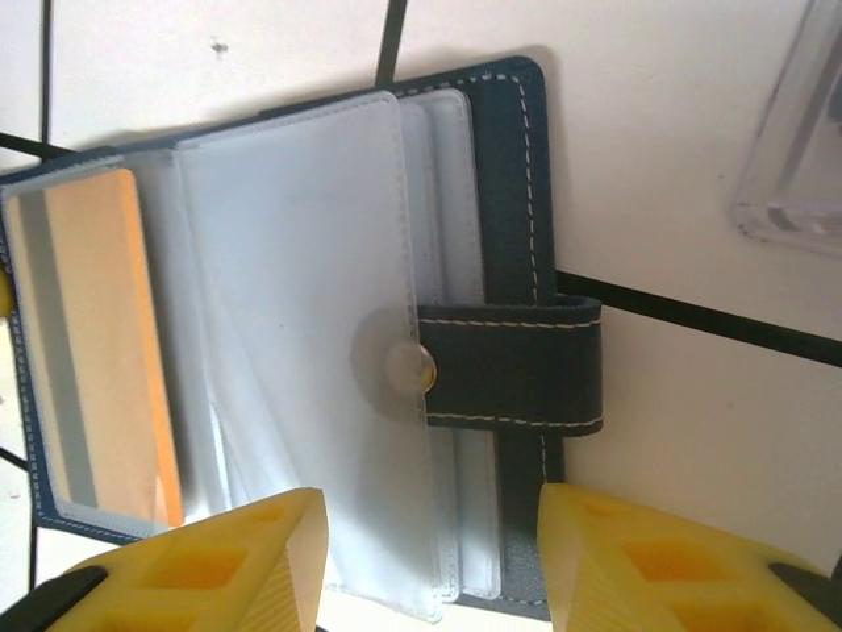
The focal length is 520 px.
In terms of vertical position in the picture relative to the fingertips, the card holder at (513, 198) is further up.
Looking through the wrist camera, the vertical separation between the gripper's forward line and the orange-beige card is 1.5 cm up.
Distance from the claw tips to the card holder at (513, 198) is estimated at 5.7 cm.
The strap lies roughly 3.2 cm from the fingertips.
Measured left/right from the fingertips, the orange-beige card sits 7.7 cm left.
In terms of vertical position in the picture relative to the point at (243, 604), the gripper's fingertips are further up.
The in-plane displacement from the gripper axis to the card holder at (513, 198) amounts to 1.4 cm right and 5.2 cm up.
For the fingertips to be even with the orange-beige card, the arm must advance 4.3 cm.
